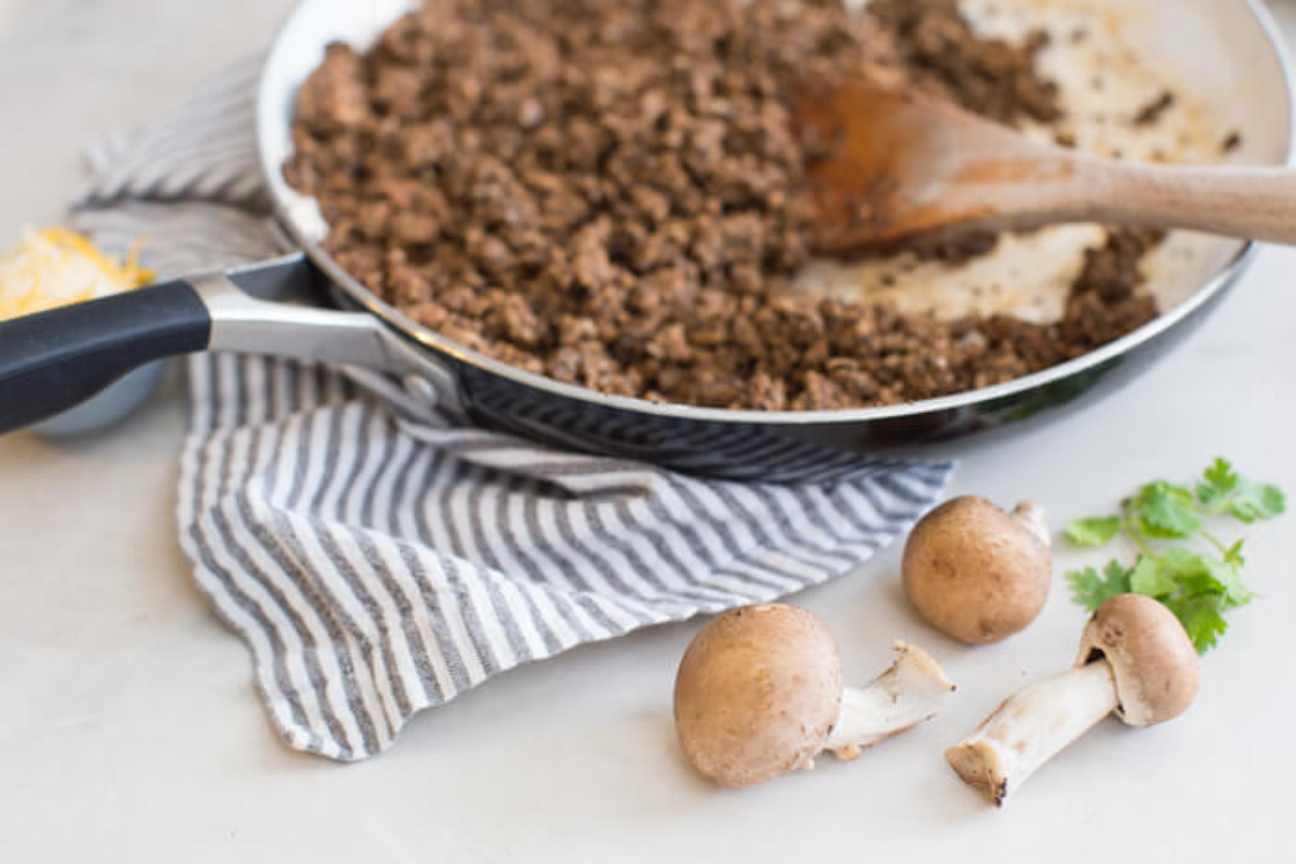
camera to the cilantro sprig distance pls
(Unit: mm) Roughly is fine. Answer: 478mm.
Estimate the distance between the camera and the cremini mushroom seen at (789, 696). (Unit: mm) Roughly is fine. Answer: 427mm.
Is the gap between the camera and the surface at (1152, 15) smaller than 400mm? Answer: No.
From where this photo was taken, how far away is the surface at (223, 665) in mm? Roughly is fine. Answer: 483mm.
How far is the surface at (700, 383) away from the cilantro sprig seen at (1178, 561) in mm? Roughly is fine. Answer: 134mm.
